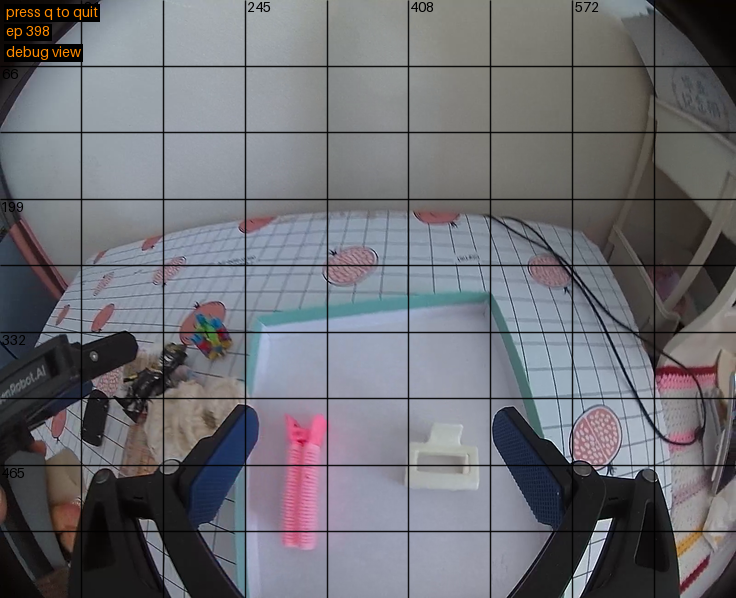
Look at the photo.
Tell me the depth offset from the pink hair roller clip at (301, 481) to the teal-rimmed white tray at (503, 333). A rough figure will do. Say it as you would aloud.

Sixty-two millimetres

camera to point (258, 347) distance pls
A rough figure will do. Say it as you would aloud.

Two hundred fifty-two millimetres

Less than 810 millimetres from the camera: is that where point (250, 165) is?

Yes

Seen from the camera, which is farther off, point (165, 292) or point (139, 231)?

Point (139, 231)

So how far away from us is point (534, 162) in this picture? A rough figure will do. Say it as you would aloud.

Three hundred forty-one millimetres

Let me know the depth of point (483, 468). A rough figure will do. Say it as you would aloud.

One hundred eighty-nine millimetres

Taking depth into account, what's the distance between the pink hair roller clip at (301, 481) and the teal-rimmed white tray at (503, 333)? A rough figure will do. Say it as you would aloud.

Two hundred seven millimetres

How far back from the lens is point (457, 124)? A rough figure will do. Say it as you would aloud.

Three hundred twenty-five millimetres

